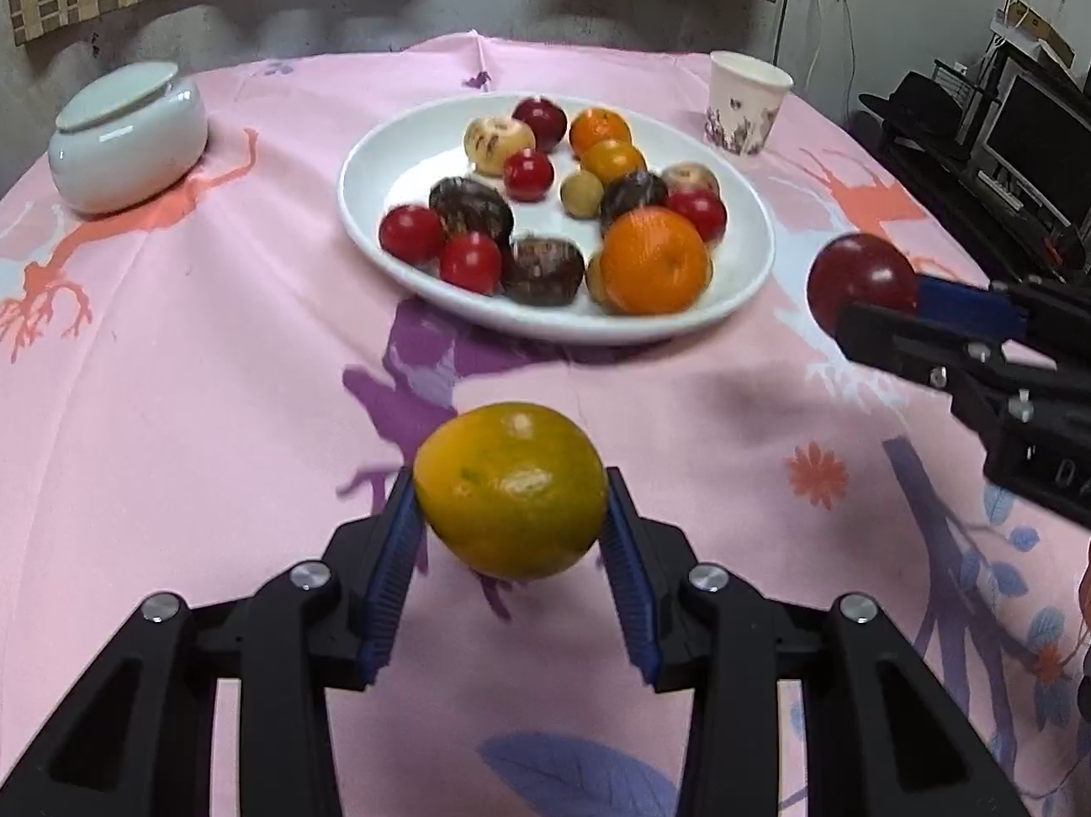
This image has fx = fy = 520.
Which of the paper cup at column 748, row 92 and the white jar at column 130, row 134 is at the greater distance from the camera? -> The paper cup
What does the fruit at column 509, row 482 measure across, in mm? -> Approximately 36 millimeters
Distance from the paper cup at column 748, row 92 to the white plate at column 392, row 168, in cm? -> Approximately 27.6 centimeters
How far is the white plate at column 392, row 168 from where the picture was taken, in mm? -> Approximately 307 millimeters
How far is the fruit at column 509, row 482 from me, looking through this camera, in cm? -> Approximately 9.4 centimeters
